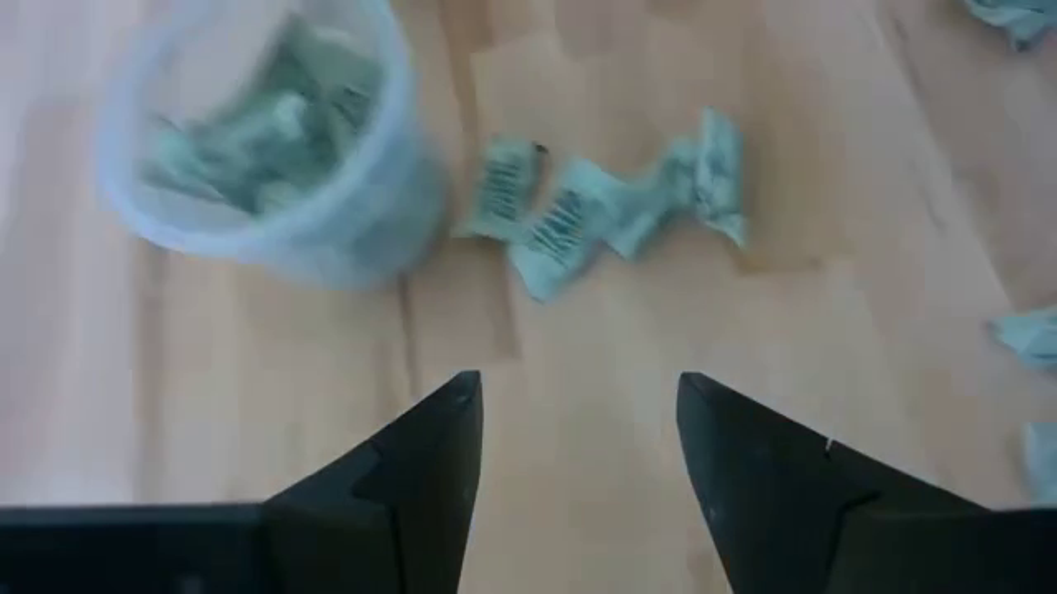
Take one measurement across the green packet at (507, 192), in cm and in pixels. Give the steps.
Physical size ≈ 2.4 cm
Opposite edges: (477, 184), (530, 198)
Size in pixels = √((530 − 477)² + (198 − 184)²) = 55 px
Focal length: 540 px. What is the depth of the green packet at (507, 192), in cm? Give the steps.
Distance = focal length × physical size ÷ size in pixels = 540 × 2.4 ÷ 55 = 23.6 cm
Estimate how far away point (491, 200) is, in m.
0.228
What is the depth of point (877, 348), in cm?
19.2
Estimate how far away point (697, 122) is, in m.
0.230
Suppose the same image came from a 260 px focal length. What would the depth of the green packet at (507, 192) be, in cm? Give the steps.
Distance = focal length × physical size ÷ size in pixels = 260 × 2.4 ÷ 55 = 11.3 cm
